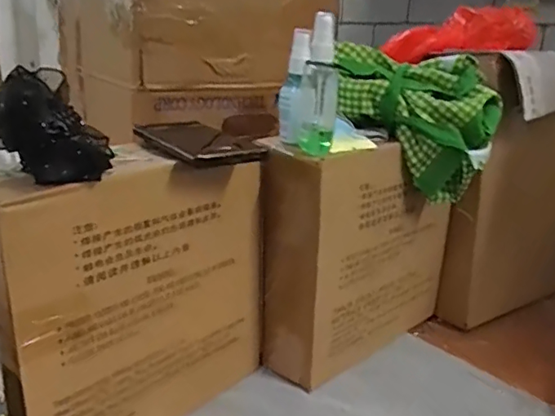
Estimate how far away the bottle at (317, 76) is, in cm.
54.7
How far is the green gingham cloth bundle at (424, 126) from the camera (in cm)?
64.8
